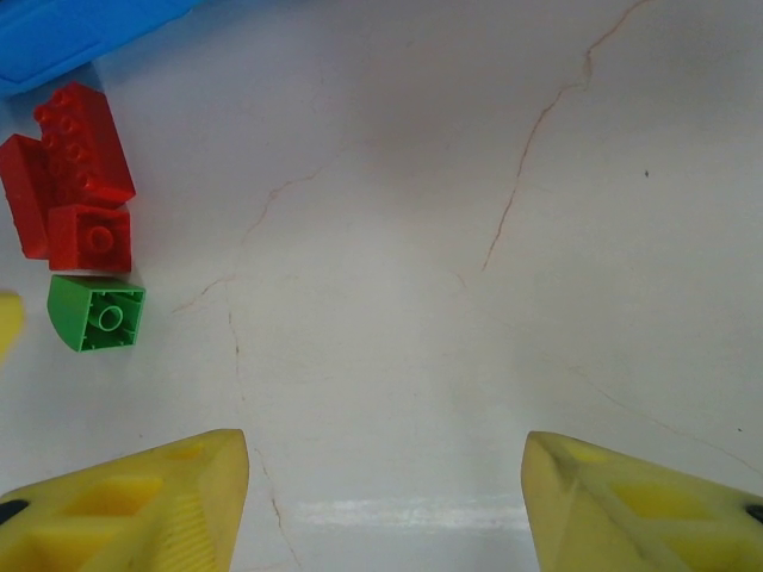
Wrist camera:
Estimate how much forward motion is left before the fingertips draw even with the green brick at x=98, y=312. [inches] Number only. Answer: 4.9
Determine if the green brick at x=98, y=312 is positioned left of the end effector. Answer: Yes.
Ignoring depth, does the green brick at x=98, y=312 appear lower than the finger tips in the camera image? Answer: No.
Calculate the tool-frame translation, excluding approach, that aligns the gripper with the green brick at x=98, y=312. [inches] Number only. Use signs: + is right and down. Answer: (-5.5, 1.6)
